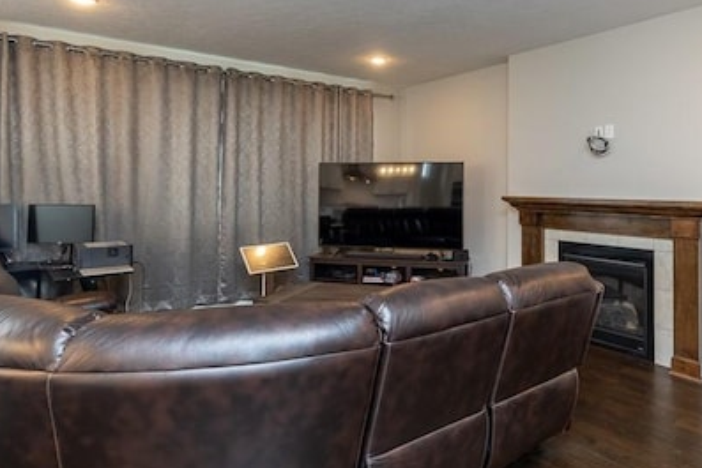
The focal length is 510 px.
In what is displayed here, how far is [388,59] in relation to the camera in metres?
4.73

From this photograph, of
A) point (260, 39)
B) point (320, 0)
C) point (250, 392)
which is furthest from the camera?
point (260, 39)

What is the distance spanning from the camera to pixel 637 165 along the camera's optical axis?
3489 millimetres

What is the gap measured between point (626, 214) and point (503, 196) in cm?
132

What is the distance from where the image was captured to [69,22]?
406 cm

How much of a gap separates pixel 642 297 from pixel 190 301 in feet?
12.7

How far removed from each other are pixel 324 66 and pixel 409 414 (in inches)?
163

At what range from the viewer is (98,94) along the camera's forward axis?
4484 mm

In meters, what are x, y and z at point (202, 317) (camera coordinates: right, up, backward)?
(-0.37, -0.21, -1.43)

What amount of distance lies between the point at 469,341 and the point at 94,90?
4.00m

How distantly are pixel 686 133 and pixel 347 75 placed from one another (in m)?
3.50

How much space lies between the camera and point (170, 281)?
4.92m

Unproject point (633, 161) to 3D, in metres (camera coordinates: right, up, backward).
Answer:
(2.14, 0.54, -3.51)

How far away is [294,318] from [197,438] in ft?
1.17

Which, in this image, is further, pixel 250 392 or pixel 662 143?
pixel 662 143

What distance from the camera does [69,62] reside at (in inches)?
172

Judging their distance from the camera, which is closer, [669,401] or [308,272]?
[669,401]

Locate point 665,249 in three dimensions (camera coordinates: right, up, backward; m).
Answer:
(2.23, -0.12, -3.30)

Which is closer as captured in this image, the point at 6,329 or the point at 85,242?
the point at 6,329

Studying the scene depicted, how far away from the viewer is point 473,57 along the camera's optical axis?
4567 millimetres

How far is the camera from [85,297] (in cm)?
384

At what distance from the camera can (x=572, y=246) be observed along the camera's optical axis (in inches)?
156

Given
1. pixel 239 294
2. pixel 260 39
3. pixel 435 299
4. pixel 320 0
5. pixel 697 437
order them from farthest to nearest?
pixel 239 294
pixel 260 39
pixel 320 0
pixel 697 437
pixel 435 299
